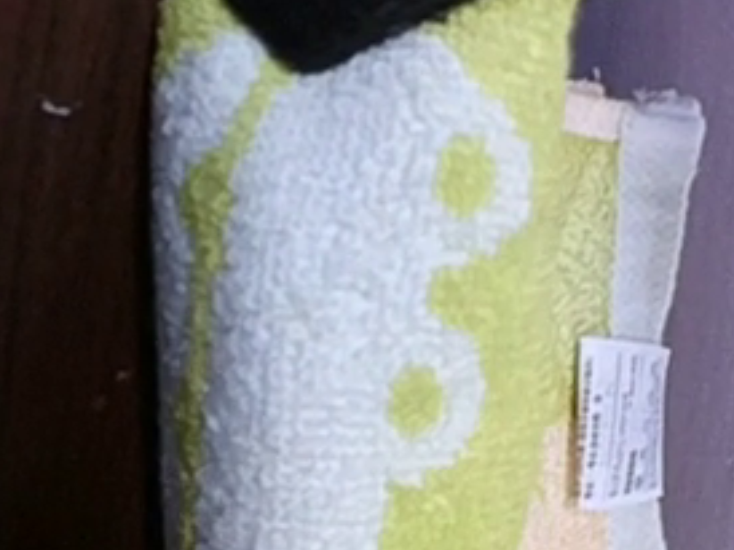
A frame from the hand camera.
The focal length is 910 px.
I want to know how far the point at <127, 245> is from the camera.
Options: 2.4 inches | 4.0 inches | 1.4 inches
4.0 inches
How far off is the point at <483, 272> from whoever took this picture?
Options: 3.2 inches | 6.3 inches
3.2 inches
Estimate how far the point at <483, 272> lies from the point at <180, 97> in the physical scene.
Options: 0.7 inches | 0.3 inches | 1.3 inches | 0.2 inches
1.3 inches
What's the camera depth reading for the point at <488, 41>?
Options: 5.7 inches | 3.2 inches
3.2 inches
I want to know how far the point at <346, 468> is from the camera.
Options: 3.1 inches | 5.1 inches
3.1 inches
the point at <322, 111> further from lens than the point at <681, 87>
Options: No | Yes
No
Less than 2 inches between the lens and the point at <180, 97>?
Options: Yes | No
No
